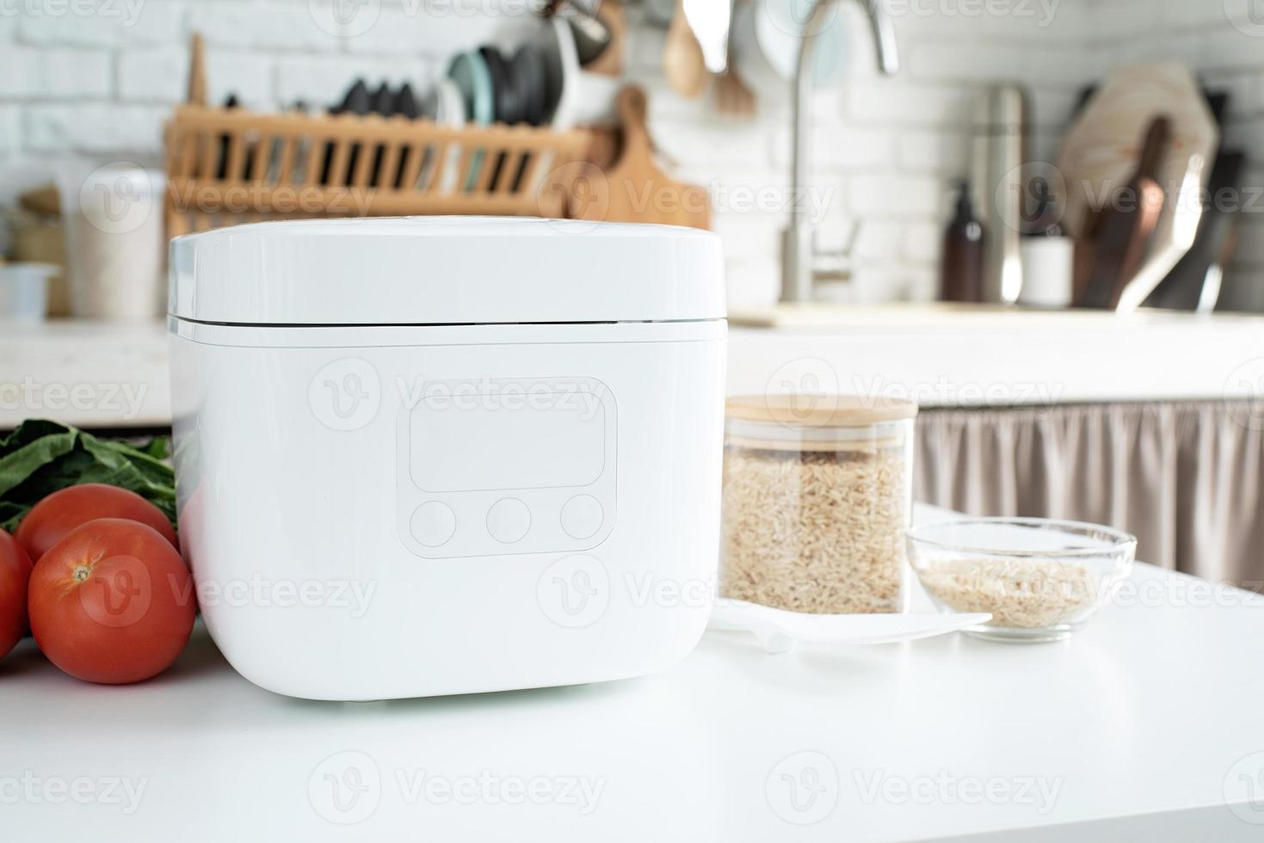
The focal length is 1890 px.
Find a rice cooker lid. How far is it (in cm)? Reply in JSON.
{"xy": [445, 273], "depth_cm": 80.8}
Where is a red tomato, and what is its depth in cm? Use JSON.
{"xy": [112, 602], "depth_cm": 84.3}
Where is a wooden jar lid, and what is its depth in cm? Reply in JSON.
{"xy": [818, 411], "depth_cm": 98.0}
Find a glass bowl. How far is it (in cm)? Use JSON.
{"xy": [1021, 571], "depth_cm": 95.2}
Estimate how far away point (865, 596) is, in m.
0.98
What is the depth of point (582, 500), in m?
0.84
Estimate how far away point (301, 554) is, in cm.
81.3
